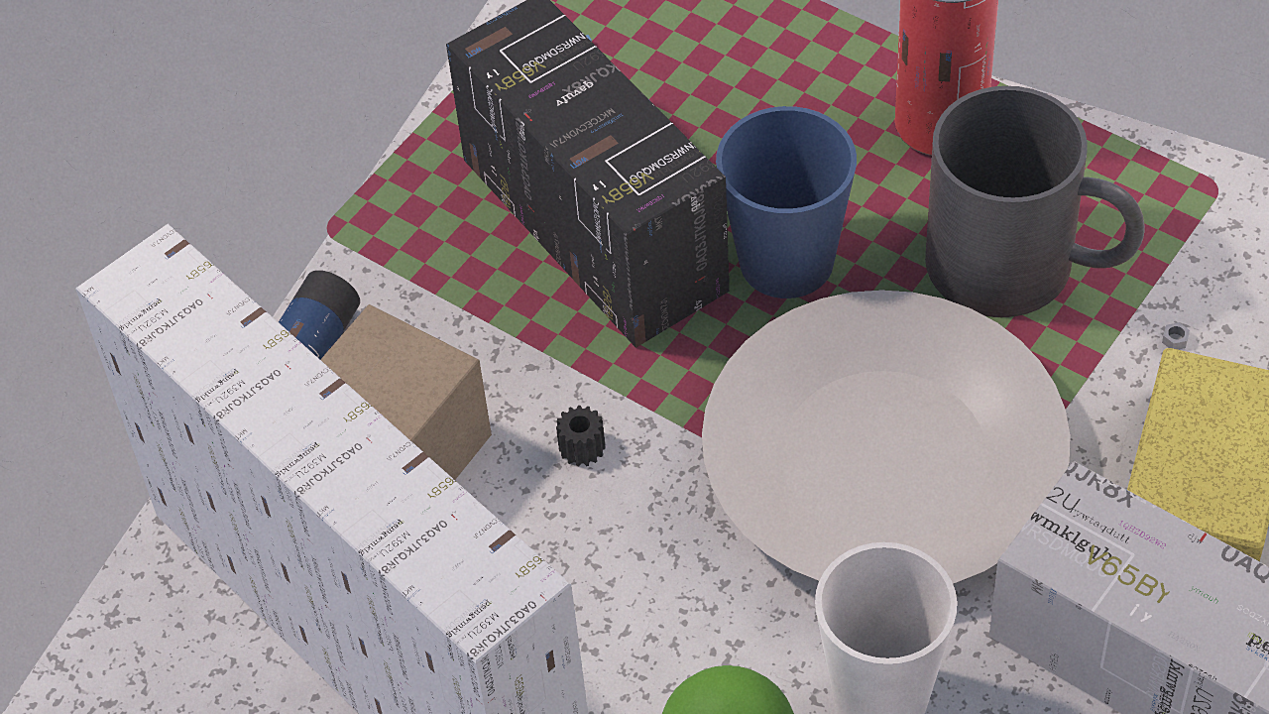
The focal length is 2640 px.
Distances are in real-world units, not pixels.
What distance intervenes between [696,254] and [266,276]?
133.6cm

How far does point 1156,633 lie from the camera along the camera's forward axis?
48.73 inches

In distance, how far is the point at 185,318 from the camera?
1.220 meters

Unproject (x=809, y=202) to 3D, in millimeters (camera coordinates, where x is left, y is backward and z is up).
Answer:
(-97, -1466, 86)

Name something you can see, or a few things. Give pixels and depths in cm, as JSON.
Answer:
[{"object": "cup", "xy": [885, 623], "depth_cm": 129.5}, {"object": "nut", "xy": [1176, 330], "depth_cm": 142.8}]

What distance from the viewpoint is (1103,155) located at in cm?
150.7

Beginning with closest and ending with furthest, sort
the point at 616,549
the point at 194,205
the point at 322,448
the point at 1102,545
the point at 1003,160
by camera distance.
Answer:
the point at 322,448 → the point at 1102,545 → the point at 616,549 → the point at 1003,160 → the point at 194,205

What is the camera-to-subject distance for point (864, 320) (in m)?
1.426

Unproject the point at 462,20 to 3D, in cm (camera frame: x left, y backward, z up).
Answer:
(18.8, -288.7, 36.8)

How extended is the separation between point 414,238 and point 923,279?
28.7 cm

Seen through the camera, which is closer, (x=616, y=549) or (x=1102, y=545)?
(x=1102, y=545)

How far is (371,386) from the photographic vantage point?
1350mm

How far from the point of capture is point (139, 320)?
48.07 inches

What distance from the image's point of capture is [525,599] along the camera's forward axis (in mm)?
1122

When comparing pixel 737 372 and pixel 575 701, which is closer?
pixel 575 701

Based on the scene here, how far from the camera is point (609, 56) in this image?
157.1 centimetres

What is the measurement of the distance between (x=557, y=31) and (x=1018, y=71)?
56.35 inches

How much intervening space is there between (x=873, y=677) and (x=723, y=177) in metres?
0.294
